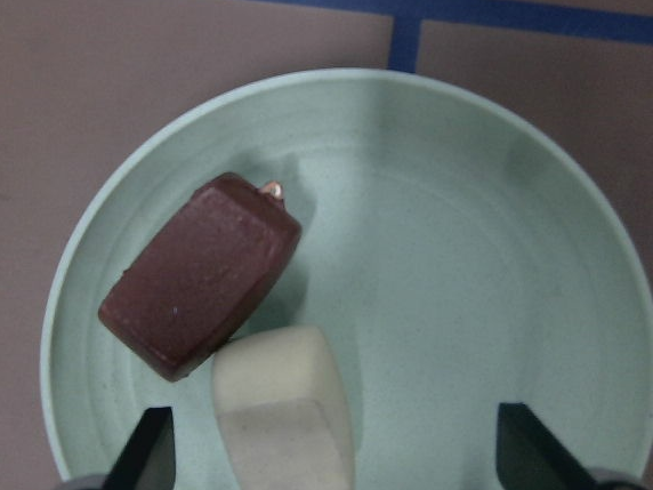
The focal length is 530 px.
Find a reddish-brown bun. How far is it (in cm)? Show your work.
Location: (202, 278)
Edges: (135, 352), (275, 193)
Apparent size = sqrt((275 - 135)^2 + (352 - 193)^2) = 212 px
Real size ≈ 6.1 cm
Depth = focal length * real size / apparent size = 530 * 6.1 / 212 = 15.2 cm
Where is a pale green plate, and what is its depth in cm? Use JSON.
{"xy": [458, 214], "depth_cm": 18.6}
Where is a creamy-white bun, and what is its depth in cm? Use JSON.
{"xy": [282, 408], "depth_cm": 14.5}
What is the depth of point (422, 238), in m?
0.188
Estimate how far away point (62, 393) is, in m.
0.178
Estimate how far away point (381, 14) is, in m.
0.187
